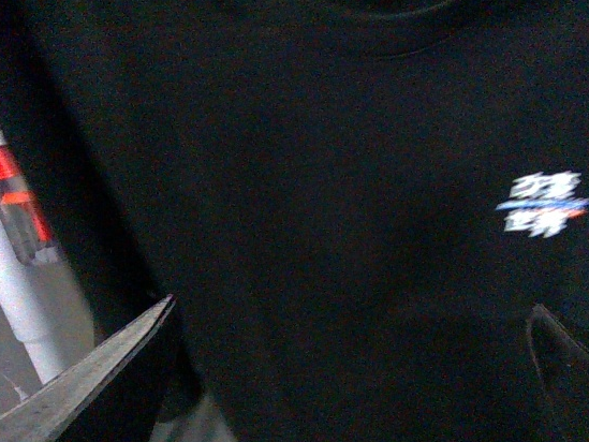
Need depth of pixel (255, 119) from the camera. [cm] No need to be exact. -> About 22 cm.
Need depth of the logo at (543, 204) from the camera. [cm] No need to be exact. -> About 23 cm.
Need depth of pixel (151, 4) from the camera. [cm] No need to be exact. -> About 21 cm.
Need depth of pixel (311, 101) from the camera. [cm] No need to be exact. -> About 21 cm.
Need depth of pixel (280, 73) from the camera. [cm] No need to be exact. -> About 21 cm.
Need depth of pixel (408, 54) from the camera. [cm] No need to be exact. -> About 20 cm.
